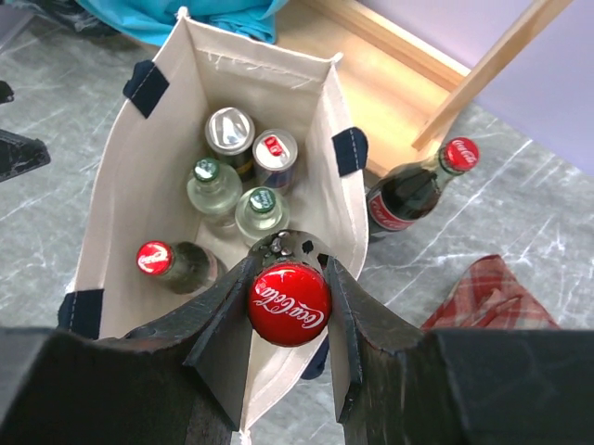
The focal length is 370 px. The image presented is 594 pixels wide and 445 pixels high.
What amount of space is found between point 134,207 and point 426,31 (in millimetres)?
506

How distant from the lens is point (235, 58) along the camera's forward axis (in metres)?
0.334

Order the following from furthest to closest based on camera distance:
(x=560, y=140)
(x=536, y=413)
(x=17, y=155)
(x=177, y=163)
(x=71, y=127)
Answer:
(x=560, y=140)
(x=71, y=127)
(x=177, y=163)
(x=17, y=155)
(x=536, y=413)

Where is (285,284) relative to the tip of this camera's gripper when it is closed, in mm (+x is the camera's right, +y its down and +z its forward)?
(-1, 2, -33)

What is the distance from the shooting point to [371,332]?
0.246 ft

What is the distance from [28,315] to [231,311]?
1.730 ft

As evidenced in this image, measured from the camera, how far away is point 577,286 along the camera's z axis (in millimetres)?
570

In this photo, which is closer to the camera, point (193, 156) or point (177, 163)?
point (177, 163)

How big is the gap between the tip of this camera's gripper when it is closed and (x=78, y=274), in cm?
19.1

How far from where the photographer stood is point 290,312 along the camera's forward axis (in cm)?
11.5

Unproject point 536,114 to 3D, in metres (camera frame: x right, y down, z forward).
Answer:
(0.371, -0.169, 0.575)

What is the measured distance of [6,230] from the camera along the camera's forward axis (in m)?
0.502

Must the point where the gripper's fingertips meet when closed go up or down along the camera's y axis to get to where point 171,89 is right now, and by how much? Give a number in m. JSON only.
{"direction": "up", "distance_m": 0.136}

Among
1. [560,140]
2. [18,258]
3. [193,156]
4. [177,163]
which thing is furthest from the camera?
[560,140]

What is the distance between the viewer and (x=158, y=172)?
366 millimetres

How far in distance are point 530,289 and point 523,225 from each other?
10.1cm

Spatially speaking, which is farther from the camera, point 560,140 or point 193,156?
point 560,140

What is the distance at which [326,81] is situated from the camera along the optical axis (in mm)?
329

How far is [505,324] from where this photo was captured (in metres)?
0.508

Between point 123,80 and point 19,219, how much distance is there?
25.4 centimetres

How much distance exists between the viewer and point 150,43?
1.699 feet

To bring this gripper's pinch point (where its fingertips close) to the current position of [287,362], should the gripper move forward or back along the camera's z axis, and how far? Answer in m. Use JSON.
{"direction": "forward", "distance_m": 0.126}

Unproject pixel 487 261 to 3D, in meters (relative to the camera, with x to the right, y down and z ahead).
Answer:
(0.276, 0.062, 0.545)

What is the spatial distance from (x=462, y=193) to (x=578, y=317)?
0.261m

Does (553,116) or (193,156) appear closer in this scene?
(193,156)

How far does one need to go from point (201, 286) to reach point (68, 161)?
0.327 metres

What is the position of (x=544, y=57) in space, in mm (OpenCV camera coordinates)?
(330, -225, 496)
